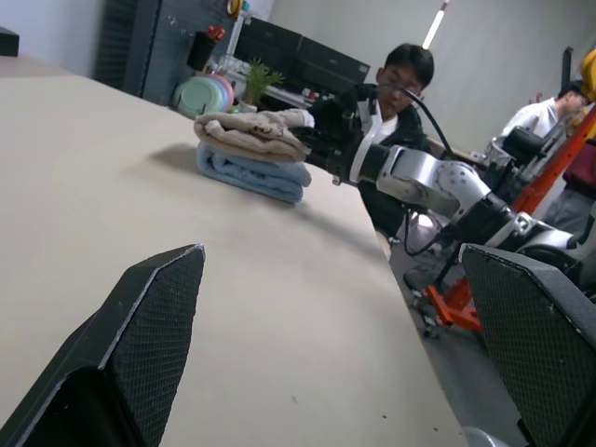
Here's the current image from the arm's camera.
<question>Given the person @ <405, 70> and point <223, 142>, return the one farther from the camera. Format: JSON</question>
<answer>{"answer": "person @ <405, 70>"}</answer>
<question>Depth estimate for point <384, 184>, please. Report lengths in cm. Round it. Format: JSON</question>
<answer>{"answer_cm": 46}</answer>
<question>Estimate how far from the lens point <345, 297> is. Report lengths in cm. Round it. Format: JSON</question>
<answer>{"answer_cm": 34}</answer>
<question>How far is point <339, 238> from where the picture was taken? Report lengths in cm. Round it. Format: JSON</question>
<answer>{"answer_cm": 46}</answer>
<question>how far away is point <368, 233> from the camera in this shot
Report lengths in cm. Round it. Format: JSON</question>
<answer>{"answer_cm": 52}</answer>
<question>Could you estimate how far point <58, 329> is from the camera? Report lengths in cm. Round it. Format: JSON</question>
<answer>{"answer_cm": 19}</answer>
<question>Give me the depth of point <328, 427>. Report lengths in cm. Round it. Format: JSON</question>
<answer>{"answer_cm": 20}</answer>
